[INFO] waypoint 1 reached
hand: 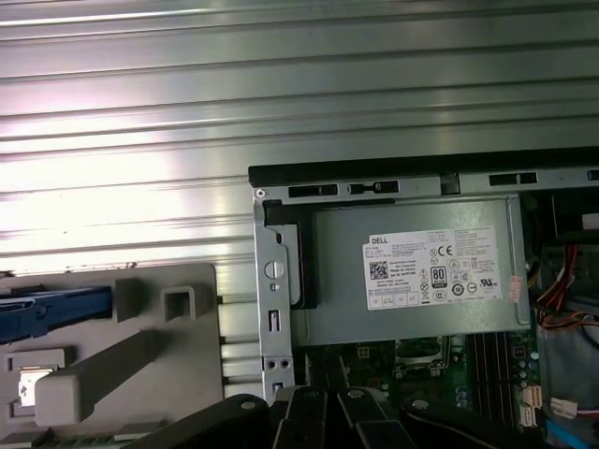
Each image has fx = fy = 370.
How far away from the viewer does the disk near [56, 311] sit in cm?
25.4
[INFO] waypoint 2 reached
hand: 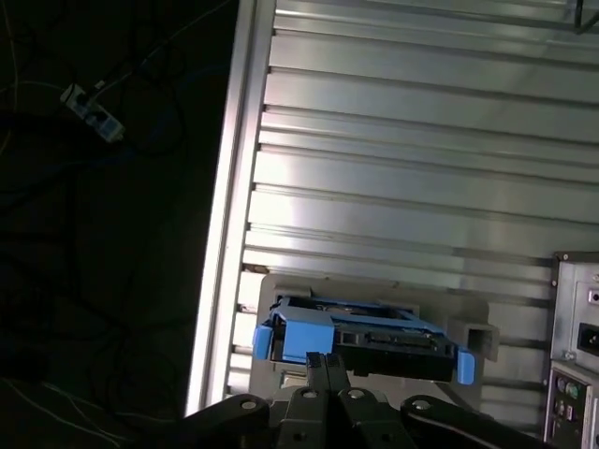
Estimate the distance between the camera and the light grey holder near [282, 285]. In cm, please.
33.9
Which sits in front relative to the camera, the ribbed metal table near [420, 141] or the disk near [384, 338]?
disk
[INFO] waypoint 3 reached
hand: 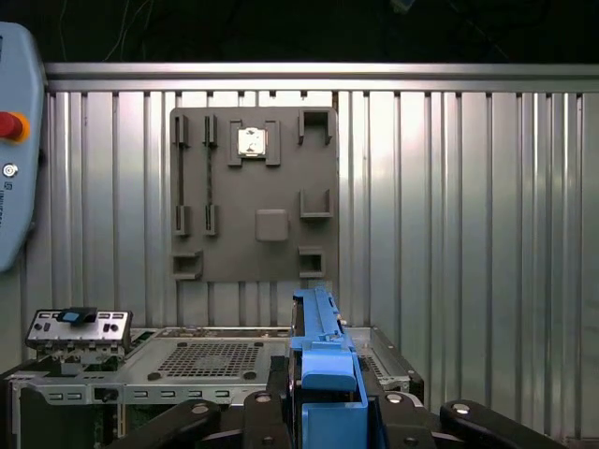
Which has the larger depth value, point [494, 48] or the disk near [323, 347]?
point [494, 48]
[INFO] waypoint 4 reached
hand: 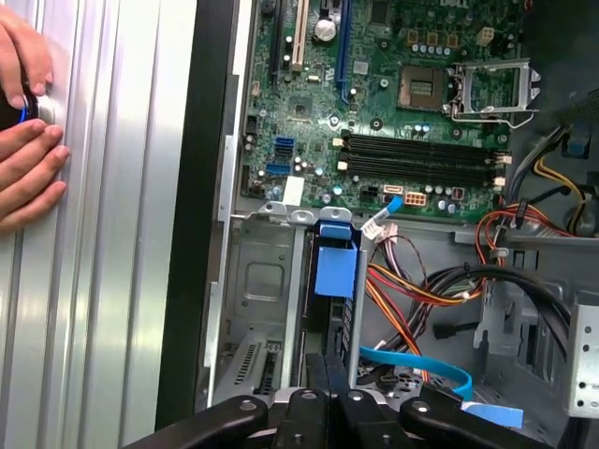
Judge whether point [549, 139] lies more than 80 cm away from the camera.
No
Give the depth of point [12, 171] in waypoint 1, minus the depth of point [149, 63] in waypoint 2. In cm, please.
-83.9
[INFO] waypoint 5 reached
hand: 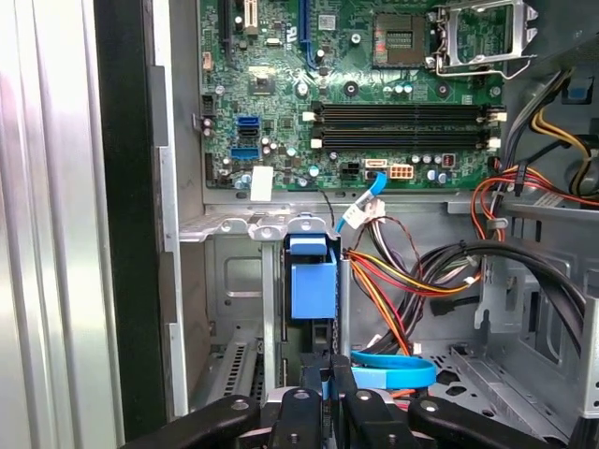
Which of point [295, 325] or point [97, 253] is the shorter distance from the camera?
point [295, 325]
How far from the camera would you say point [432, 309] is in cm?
33.8
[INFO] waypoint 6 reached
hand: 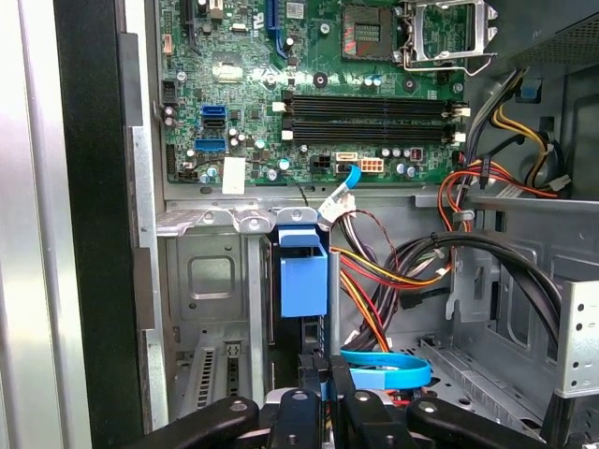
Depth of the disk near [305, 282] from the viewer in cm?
16.2
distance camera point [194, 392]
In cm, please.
23.7
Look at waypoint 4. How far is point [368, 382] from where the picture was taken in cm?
29.4
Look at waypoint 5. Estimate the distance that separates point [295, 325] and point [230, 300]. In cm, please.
16.5
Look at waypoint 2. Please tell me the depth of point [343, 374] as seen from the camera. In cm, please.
13.5
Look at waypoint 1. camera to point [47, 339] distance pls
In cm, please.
35.4
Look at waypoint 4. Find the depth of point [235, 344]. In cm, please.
35.3
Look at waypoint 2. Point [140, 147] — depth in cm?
119.8
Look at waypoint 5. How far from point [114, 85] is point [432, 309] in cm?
30.4
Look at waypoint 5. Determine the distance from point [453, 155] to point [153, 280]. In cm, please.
25.2
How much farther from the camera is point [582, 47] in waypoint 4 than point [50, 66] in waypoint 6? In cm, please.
15.0
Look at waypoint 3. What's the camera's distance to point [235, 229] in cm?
46.1
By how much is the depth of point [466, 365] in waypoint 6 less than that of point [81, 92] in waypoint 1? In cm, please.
6.8
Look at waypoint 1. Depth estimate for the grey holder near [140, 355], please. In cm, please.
32.8
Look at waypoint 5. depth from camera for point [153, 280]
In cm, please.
15.4
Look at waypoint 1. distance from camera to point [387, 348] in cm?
34.5
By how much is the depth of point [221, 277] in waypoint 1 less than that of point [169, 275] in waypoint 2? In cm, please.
81.3
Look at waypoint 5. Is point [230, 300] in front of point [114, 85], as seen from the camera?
No
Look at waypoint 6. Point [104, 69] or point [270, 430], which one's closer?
point [270, 430]
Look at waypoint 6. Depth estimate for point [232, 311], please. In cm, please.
31.5
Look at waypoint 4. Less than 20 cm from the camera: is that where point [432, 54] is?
No
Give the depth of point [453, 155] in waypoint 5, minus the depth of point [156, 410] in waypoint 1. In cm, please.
-5.3
